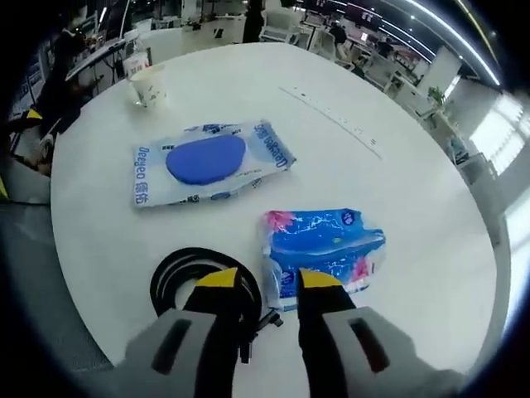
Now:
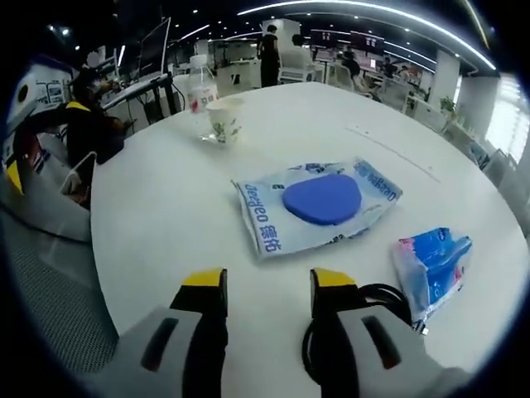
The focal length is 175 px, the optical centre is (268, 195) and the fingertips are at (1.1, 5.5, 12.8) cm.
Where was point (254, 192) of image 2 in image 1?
[144, 153]
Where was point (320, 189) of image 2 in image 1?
[205, 150]
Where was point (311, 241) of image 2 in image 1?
[172, 198]
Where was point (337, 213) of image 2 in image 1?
[207, 174]
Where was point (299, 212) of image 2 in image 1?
[172, 171]
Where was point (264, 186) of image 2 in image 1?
[156, 148]
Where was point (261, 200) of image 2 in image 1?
[147, 160]
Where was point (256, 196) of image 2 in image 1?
[144, 156]
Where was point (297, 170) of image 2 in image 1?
[192, 131]
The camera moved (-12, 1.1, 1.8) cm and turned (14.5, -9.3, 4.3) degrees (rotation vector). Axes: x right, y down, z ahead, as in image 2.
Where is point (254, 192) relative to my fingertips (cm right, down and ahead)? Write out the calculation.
Match in image 1: (144, 153)
Lens distortion: too large to triangulate
Depth ~ 20.6 cm
Right of the camera = (x - centre x) * depth / focal length = (254 - 268) * 20.6 / 175 = -1.6 cm
Down from the camera = (y - centre y) * depth / focal length = (192 - 195) * 20.6 / 175 = -0.4 cm
Offset = (right, down, depth) - fingertips = (-1.6, -0.4, 20.6) - (1.1, 5.5, 12.8) = (-2.7, -5.9, 7.8) cm
Between the fingers? no
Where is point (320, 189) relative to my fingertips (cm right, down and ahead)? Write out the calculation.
Match in image 1: (205, 150)
Lens distortion: too large to triangulate
Depth ~ 21.6 cm
Right of the camera ~ 6.7 cm
Down from the camera ~ -0.7 cm
Offset = (right, down, depth) - fingertips = (6.7, -0.7, 21.6) - (1.1, 5.5, 12.8) = (5.6, -6.2, 8.8) cm
Between the fingers? no
